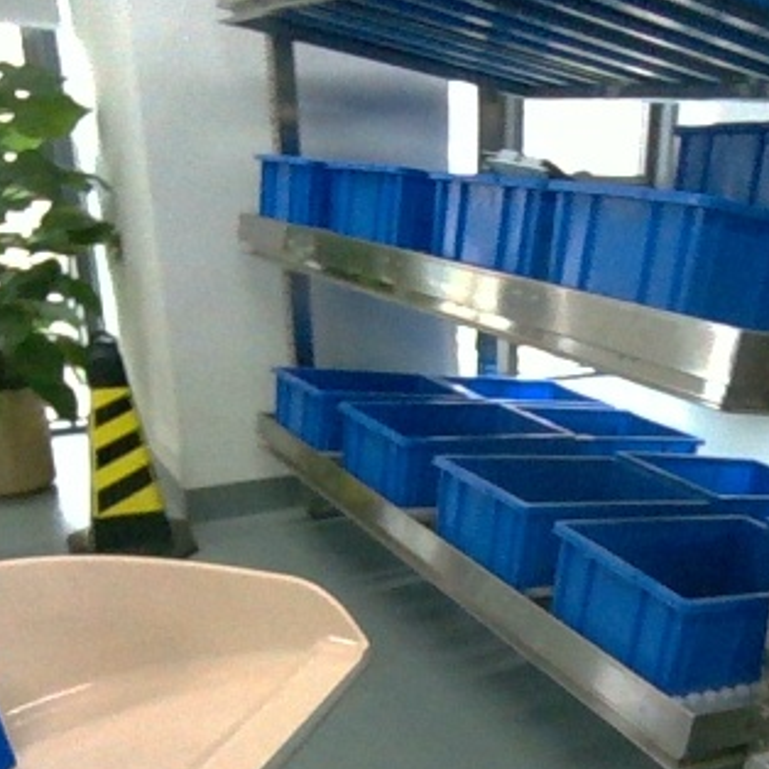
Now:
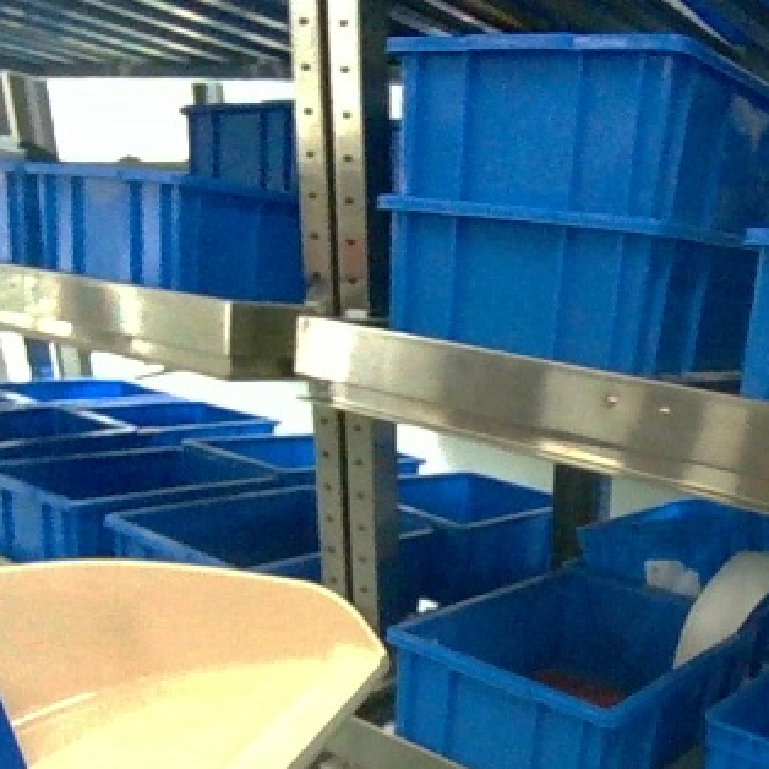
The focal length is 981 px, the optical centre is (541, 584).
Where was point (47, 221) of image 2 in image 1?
[559, 237]
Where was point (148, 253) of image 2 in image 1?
[657, 273]
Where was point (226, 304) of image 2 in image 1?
[734, 332]
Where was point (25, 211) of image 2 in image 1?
[538, 226]
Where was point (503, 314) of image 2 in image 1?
out of view
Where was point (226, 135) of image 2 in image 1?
[718, 156]
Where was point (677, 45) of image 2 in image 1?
out of view
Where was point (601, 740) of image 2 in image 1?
out of view
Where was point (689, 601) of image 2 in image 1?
out of view
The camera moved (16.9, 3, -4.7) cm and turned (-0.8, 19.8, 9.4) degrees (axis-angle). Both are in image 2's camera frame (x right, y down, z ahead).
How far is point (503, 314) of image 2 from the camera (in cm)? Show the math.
Same point in image 1: out of view, so can't triangulate
Estimated depth ≈ 105.8 cm
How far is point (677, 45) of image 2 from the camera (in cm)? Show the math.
Same point in image 1: out of view, so can't triangulate
Estimated depth ≈ 88.5 cm
